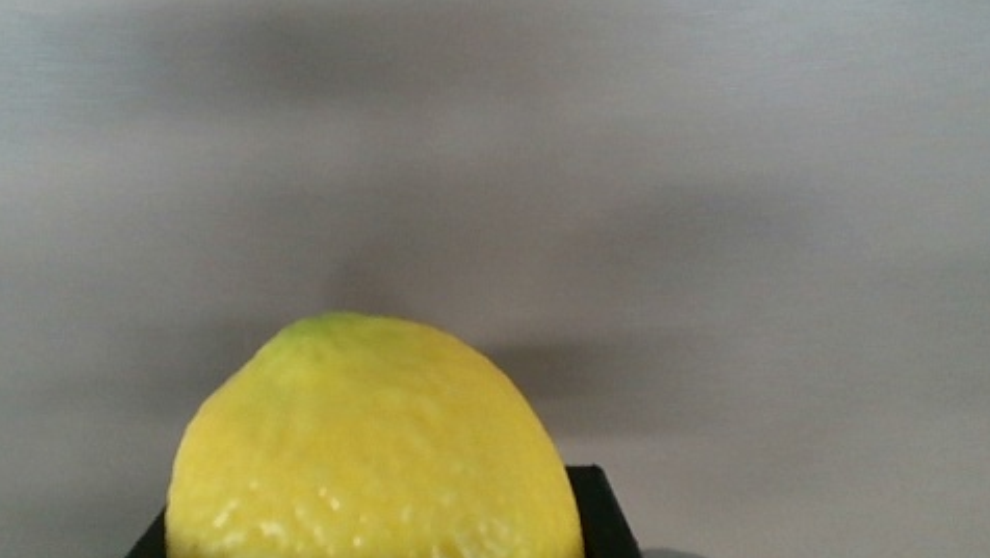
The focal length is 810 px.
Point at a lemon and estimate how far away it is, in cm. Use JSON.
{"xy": [375, 527], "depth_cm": 10.7}
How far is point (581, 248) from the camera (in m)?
0.191
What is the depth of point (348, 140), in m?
0.192
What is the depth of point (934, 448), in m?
0.191
